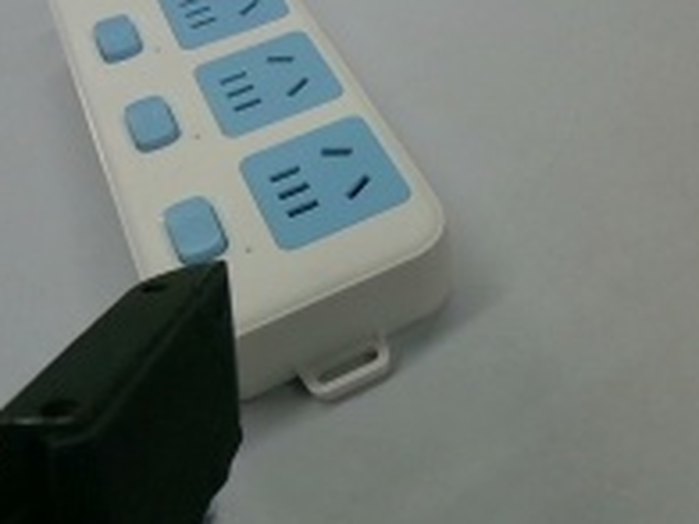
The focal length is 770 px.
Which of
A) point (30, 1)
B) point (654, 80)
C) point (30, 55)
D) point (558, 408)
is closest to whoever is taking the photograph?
point (558, 408)

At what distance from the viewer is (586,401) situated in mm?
179

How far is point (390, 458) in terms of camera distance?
0.178m

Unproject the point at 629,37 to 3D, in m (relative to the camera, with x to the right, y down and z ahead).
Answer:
(0.097, -0.078, 0.256)

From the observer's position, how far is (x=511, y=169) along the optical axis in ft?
0.744

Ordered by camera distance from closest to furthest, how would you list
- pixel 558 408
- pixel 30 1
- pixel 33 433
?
pixel 33 433 < pixel 558 408 < pixel 30 1

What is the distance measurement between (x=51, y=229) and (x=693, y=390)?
184 millimetres

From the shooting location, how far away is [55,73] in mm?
284

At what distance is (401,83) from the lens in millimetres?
256

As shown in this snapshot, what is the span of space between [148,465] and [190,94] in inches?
6.28

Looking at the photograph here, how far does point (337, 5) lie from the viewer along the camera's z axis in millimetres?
287

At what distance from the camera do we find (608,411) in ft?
0.579

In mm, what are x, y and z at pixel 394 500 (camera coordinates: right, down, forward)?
(10, 53, 172)

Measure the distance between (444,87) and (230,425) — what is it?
0.180 m

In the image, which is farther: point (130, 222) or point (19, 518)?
point (130, 222)

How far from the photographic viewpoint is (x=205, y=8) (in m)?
0.244

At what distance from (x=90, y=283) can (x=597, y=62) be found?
0.565 ft

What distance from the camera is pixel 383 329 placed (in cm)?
18.9

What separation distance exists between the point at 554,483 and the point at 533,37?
0.159 metres

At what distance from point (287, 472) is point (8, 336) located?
8.8 cm

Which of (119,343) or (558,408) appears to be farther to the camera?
(558,408)

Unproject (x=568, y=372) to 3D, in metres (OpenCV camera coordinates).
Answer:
(0.054, 0.027, 0.184)

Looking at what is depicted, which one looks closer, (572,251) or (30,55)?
(572,251)
